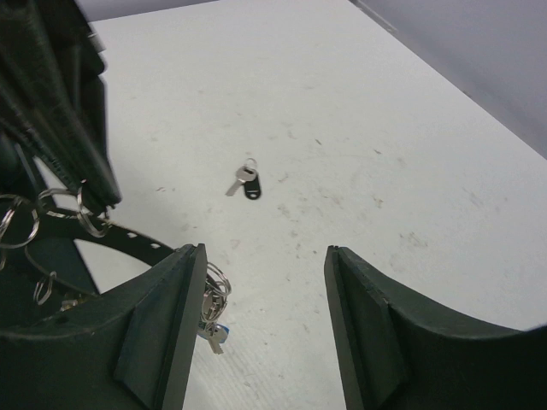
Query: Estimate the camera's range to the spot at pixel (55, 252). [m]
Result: Around 0.378 meters.
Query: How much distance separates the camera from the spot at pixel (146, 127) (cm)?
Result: It's about 50.2 centimeters away.
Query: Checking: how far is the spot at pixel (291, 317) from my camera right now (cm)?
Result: I'd say 39.0 centimeters.
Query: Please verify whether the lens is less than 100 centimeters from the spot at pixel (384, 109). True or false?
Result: True.
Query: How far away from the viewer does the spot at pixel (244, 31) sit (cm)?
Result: Approximately 68.1 centimeters.
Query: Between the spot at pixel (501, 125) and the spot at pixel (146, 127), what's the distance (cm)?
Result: It's about 61.2 centimeters.
